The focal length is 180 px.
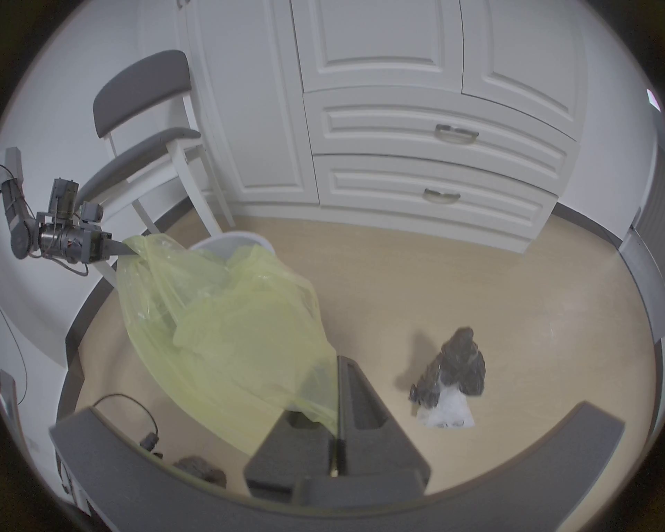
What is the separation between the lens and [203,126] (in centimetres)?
48.3

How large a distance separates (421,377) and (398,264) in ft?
1.06

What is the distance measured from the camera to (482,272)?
45.7 centimetres

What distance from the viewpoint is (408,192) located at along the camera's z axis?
49.6 cm

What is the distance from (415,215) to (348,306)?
371mm

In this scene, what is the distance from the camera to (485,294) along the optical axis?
0.41 metres

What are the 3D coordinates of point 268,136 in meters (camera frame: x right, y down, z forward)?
(-0.203, -0.416, 0.481)

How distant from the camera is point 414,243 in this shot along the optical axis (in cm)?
56.8

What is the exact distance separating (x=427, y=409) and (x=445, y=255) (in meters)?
0.45

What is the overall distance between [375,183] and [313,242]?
0.916ft

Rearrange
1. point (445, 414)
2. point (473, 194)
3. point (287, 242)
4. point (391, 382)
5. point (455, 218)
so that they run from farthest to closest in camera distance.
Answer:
point (287, 242) > point (455, 218) > point (473, 194) > point (391, 382) > point (445, 414)

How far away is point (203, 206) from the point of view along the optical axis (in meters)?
0.34

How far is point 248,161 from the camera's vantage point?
1.871 ft

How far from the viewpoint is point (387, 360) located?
33.7 cm

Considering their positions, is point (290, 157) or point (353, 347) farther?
point (290, 157)

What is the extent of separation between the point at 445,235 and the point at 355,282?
376mm

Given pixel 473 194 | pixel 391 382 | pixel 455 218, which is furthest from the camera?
pixel 455 218

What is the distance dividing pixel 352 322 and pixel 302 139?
53.3 cm

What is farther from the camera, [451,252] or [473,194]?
[451,252]

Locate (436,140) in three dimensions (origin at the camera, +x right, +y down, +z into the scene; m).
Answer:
(0.264, -0.318, 0.357)

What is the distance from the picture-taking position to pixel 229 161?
587 millimetres

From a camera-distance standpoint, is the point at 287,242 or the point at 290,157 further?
the point at 287,242

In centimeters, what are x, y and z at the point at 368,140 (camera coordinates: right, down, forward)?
(9.7, -33.8, 42.1)
